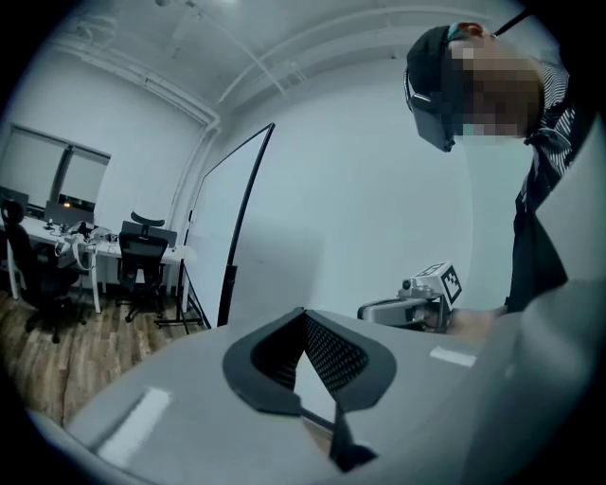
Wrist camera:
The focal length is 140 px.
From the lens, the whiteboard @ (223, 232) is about 534 mm away.
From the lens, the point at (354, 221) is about 797 mm away.
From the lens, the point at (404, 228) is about 651 mm away.
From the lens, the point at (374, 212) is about 745 mm away.
